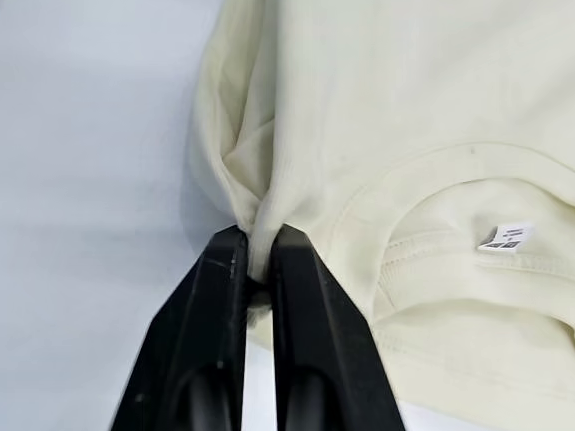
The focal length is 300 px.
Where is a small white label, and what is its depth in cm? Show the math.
Location: (506, 238)
Edge pixels: (504, 225), (506, 252)
Apparent span = √((506 - 504)² + (252 - 225)²) = 27 px
Physical span ≈ 1.3 cm
Depth = focal length · physical span / apparent span = 300 · 1.3 / 27 = 14.4 cm
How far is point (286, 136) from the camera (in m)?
0.098
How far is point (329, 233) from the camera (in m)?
0.113
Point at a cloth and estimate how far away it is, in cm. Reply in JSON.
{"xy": [390, 99], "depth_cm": 12.3}
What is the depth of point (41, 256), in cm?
10.8
